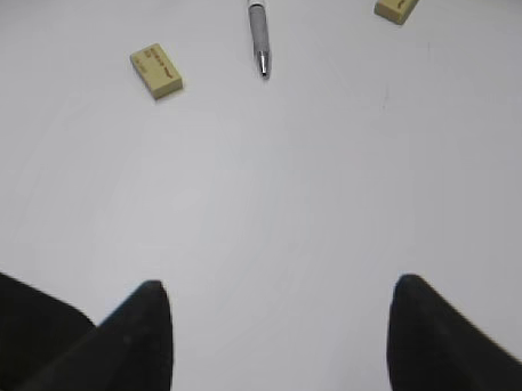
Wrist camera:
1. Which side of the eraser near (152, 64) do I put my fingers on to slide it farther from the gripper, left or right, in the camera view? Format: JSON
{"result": "right"}
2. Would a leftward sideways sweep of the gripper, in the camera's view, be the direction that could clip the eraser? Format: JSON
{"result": "yes"}
